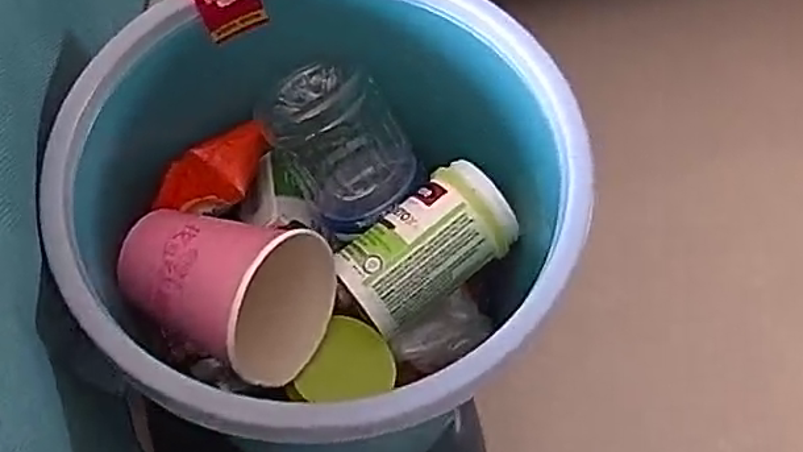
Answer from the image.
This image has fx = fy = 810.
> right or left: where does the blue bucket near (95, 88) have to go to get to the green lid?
right
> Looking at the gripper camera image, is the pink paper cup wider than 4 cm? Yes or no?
Yes
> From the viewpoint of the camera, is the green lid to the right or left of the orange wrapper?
right
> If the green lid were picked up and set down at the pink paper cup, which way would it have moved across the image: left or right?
left
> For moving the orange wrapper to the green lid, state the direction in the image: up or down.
down
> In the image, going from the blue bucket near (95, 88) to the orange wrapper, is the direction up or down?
down
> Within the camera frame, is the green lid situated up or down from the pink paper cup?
down
